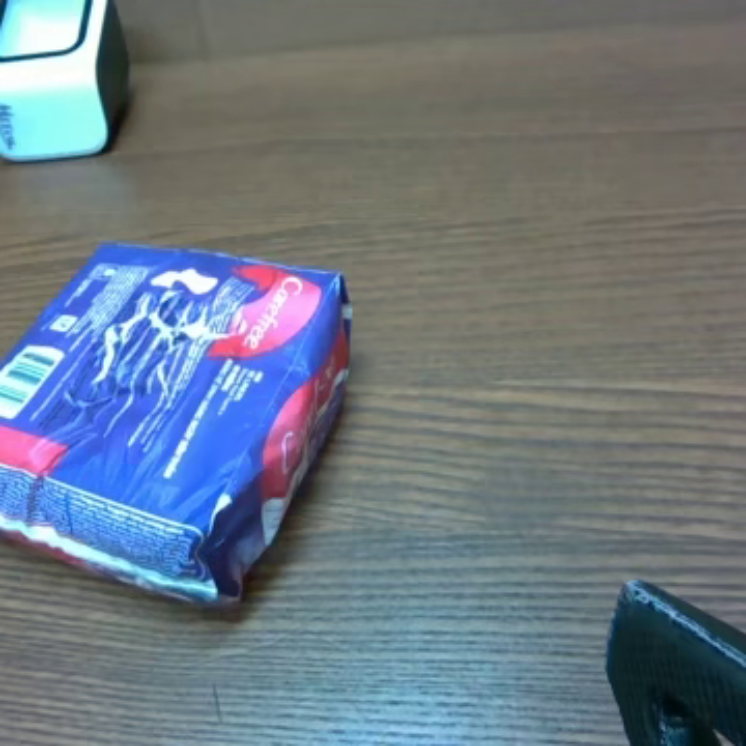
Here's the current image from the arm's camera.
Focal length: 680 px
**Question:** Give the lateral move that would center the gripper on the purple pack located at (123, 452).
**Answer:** 0.051 metres left

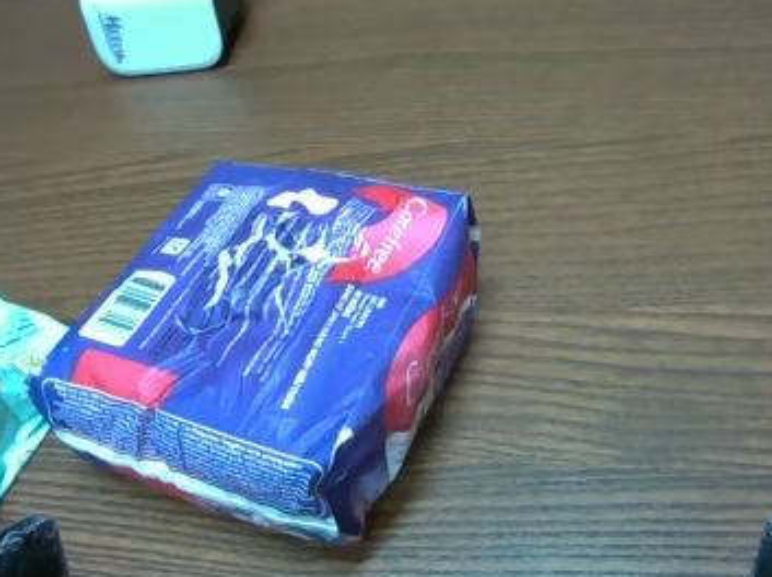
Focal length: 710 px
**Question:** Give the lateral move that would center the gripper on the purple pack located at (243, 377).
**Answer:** 0.050 metres left

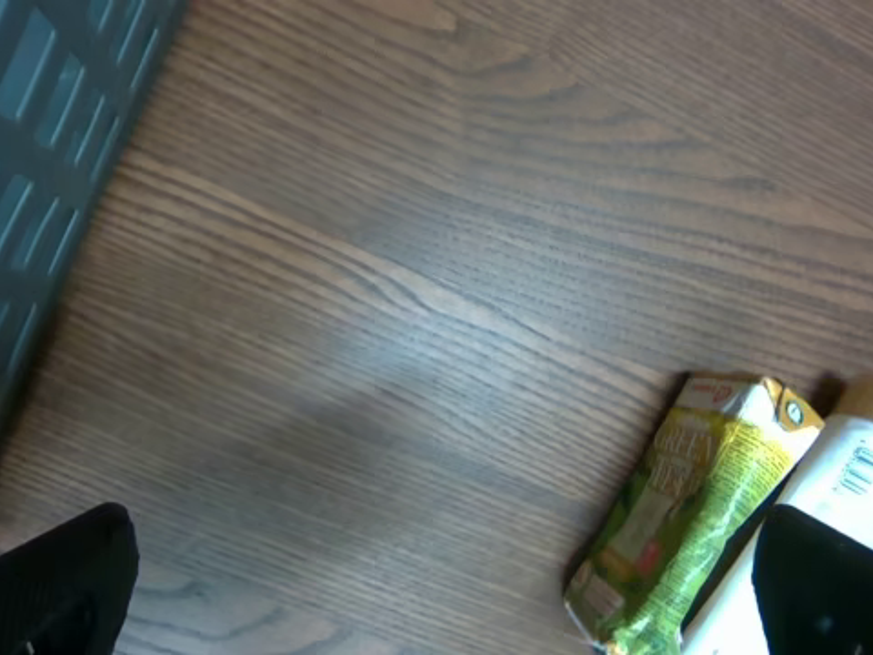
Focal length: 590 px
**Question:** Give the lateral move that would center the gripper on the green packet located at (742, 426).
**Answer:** 0.128 metres right

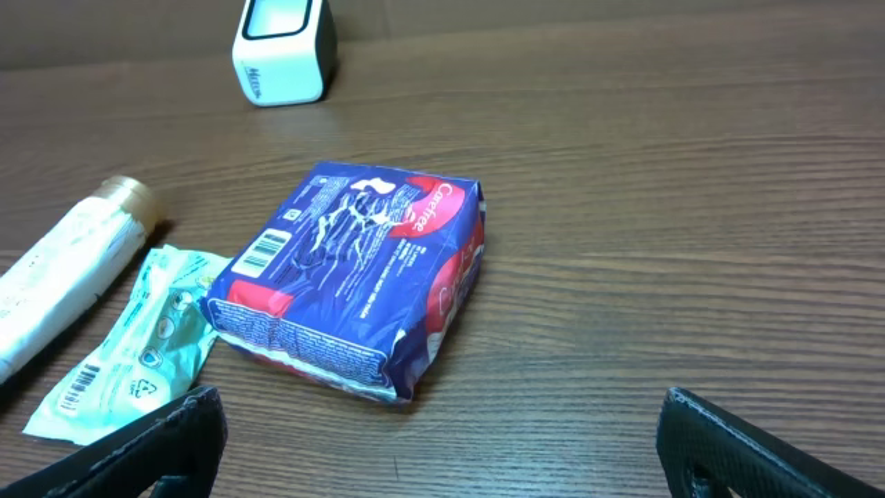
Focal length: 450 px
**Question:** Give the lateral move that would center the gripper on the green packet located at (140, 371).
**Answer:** 0.156 metres left

